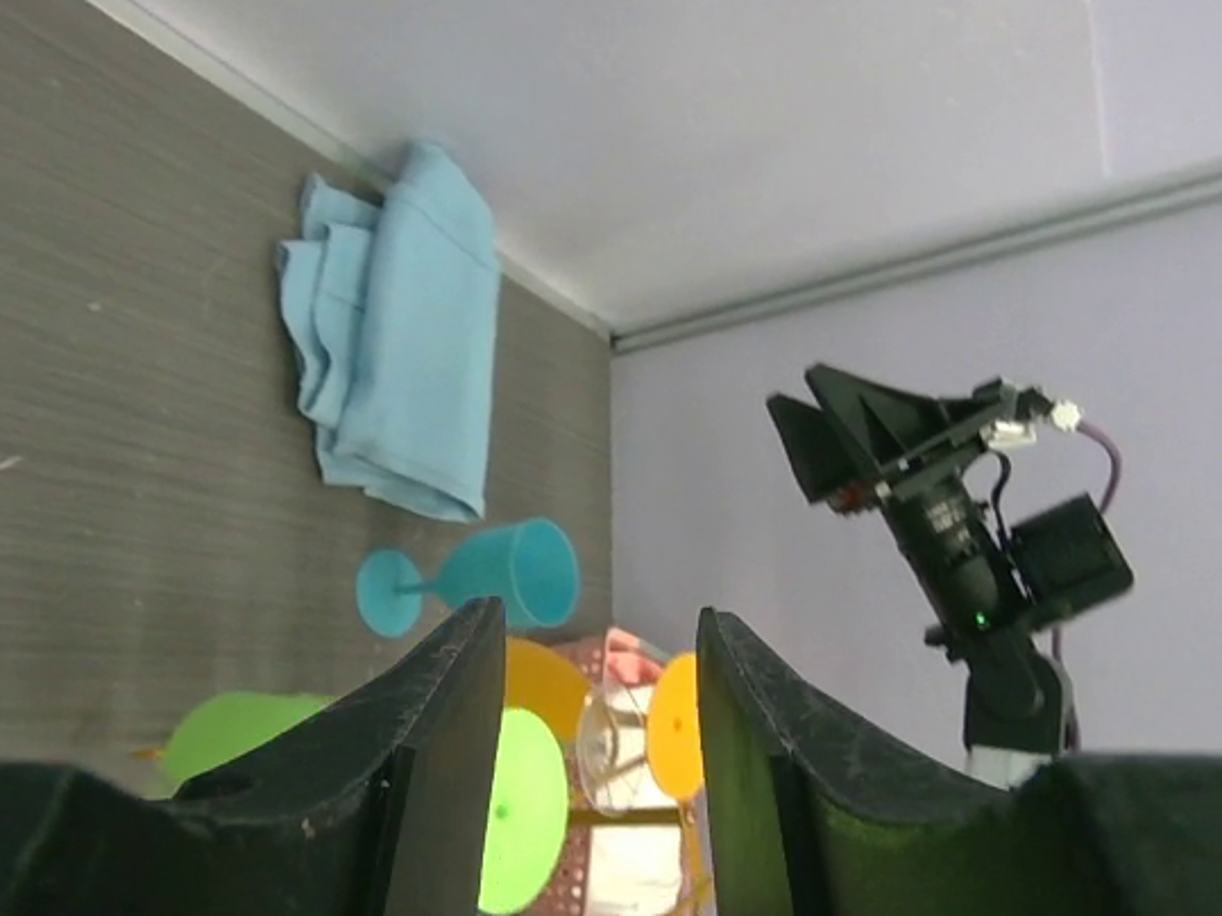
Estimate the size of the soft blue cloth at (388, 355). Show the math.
True span ≈ 26.3 cm
Edge pixels: (388, 196), (388, 502)
Apparent span = 502 - 196 = 306 px
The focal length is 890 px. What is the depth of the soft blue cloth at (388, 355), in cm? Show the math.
Depth = focal length * true span / apparent span = 890 * 26.3 / 306 = 76.5 cm
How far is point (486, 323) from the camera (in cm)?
82.5
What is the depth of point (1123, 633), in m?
0.83
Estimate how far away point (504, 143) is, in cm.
81.3
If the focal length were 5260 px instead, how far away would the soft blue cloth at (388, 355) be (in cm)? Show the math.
Depth = focal length * true span / apparent span = 5260 * 26.3 / 306 = 452.1 cm
